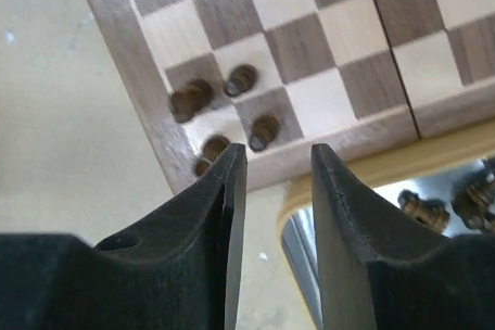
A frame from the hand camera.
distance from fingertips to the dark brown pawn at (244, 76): 10.4 centimetres.
